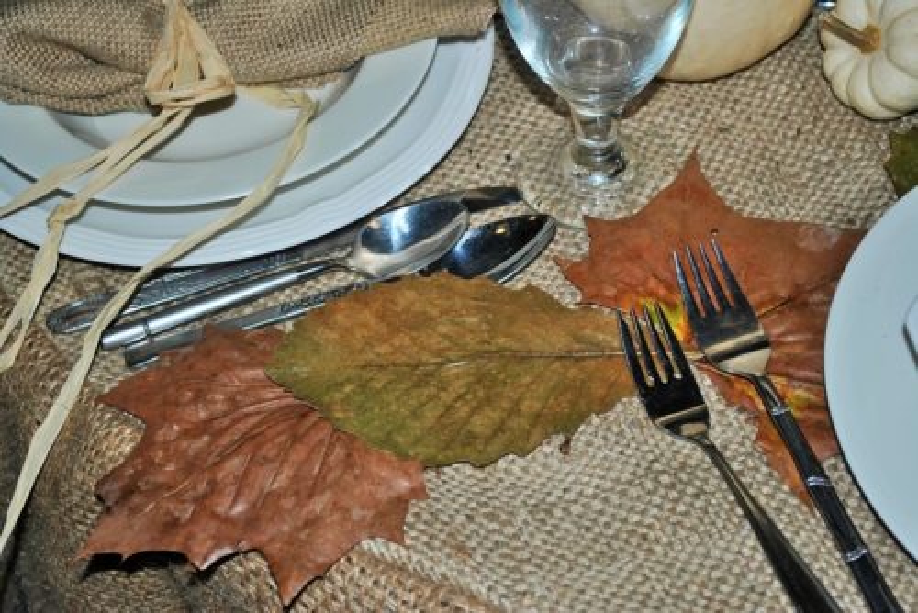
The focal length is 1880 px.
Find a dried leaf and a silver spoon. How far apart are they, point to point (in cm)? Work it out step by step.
Dried leaf: pixel (452, 367), depth: about 70.7 cm
Silver spoon: pixel (463, 263), depth: about 74.3 cm
Gap in the image plane: about 4.0 cm
Depth gap = 74.3 - 70.7 = 3.6 cm
Distance = sqrt(gap in the image plane^2 + depth gap^2) = sqrt(4.0^2 + 3.6^2) = 5.4 cm
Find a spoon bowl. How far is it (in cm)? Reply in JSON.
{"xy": [498, 248], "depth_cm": 75.1}
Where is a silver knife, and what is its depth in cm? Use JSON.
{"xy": [245, 267], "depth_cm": 75.7}
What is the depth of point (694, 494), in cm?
68.1
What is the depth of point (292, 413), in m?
0.707
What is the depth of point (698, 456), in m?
0.692
